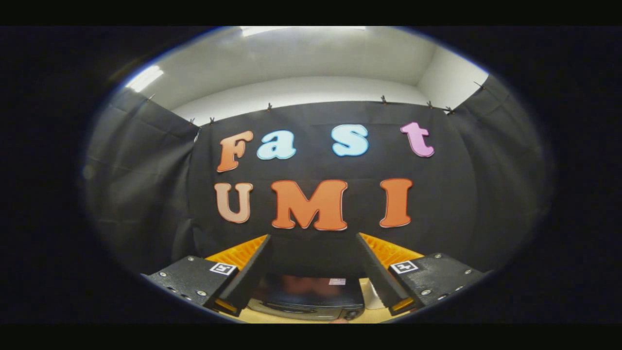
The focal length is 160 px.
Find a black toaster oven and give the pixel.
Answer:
(307,292)

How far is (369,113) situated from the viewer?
2.496 feet

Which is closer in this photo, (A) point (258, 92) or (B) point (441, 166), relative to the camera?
(B) point (441, 166)

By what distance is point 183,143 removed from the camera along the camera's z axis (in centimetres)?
86.4

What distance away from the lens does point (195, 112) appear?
1620mm

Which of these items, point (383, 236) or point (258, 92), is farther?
point (258, 92)

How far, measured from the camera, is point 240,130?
2.912ft

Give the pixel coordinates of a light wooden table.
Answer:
(264, 318)

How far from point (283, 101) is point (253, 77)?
683 millimetres

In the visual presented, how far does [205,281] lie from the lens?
0.051m

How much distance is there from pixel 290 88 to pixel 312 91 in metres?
0.261

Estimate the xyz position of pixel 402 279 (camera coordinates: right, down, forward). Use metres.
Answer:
(0.046, 0.060, 0.059)

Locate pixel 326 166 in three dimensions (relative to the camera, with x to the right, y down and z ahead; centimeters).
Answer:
(5.4, -8.0, 73.7)

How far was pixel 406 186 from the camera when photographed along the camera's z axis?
65.4cm

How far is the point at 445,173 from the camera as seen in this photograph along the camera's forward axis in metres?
0.623

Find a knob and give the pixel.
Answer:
(351, 313)

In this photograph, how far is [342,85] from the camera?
4.795 ft

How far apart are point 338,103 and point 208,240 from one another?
1.251m

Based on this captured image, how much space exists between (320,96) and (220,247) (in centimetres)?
172.9

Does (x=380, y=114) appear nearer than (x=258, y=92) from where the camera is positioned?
Yes
